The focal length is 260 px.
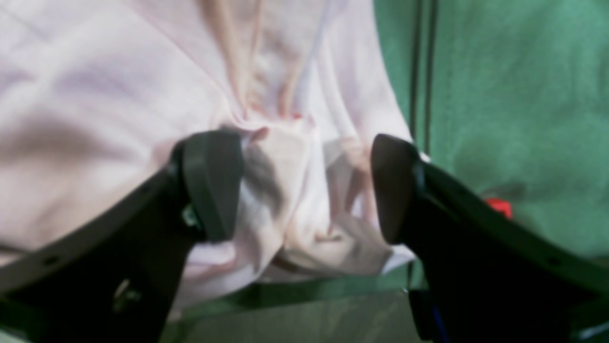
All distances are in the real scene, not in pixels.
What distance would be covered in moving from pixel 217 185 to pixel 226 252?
3.9cm

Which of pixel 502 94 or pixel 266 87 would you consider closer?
pixel 266 87

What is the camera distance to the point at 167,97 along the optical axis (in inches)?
3.79

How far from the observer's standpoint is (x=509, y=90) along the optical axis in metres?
0.12

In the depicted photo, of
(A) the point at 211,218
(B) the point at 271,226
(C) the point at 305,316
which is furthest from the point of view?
(C) the point at 305,316

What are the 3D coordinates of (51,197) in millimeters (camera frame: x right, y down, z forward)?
(-97, 10, 98)

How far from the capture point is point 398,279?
136 mm

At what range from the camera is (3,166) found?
9.5cm

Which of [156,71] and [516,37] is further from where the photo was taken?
[516,37]

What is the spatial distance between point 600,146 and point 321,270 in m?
0.15

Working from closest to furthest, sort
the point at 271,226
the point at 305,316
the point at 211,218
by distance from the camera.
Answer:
the point at 211,218 → the point at 271,226 → the point at 305,316

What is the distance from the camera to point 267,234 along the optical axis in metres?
0.10

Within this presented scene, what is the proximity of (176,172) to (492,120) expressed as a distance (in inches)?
5.41

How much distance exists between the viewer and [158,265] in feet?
0.23

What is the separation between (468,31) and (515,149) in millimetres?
60

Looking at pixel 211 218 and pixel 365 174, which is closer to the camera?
pixel 211 218

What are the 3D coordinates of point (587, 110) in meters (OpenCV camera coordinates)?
(0.138, -0.030, 0.125)

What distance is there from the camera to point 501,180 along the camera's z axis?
12.8 cm

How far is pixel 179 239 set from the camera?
7.8cm

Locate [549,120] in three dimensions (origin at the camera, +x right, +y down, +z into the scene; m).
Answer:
(0.119, -0.025, 0.125)

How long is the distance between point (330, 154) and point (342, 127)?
0.01 metres

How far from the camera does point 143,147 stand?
99 millimetres
